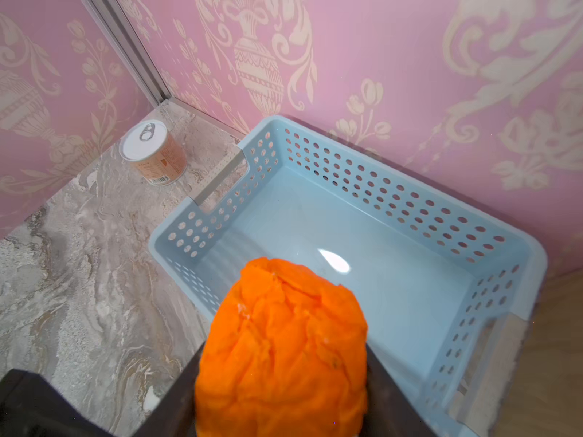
the surface at column 482, row 207 range from camera ... 0.259m
depth of the surface at column 449, row 176 ... 0.259m
z offset the surface at column 356, row 76 from the surface at column 186, row 418 ... 0.177m
estimated depth of the surface at column 261, row 314 ... 0.075m
depth to the surface at column 168, row 354 ... 0.277m
camera range to the surface at column 303, row 204 ... 0.350m
